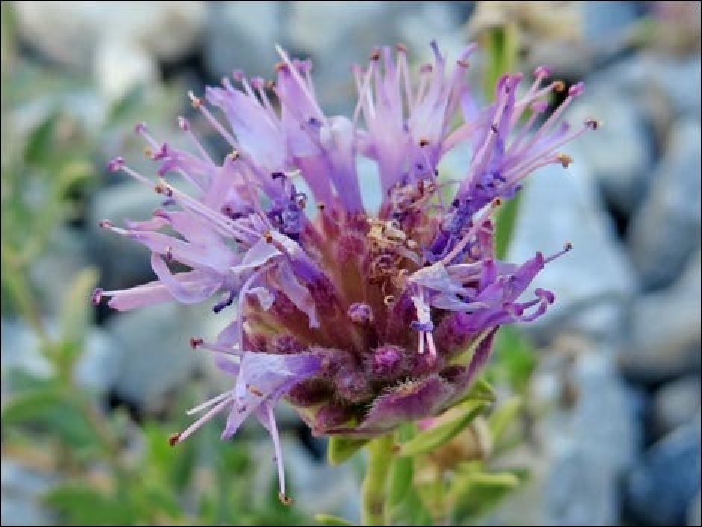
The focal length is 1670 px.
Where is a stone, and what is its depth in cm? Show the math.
Position in the image: (589, 259)
Edge pixels: (548, 166), (599, 333)
Size in pixels = √((599 − 548)² + (333 − 166)²) = 175 px
Physical size ≈ 2.4 cm
Distance from the camera = focal length × physical size / size in pixels = 1670 × 2.4 / 175 = 22.9 cm
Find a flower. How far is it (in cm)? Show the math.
Position in the image: (339, 254)
Edge pixels: (115, 308), (581, 88)
Size in pixels = √((581 − 115)² + (308 − 88)²) = 515 px
Physical size ≈ 3.4 cm
Distance from the camera = focal length × physical size / size in pixels = 1670 × 3.4 / 515 = 11.0 cm
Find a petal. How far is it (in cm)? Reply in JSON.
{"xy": [266, 382], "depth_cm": 10.2}
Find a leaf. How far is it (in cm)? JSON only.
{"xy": [442, 430], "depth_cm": 11.4}
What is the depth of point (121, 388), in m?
0.237
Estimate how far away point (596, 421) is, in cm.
19.9
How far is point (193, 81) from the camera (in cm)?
29.0
